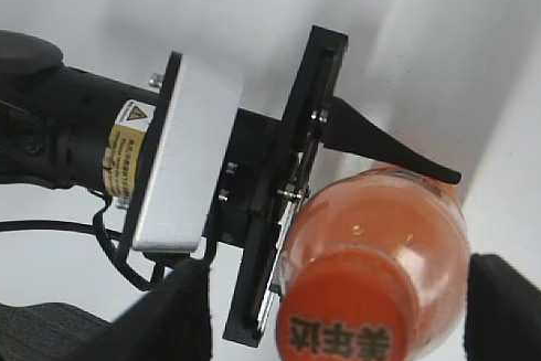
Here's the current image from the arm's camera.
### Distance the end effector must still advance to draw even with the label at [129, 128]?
136 mm

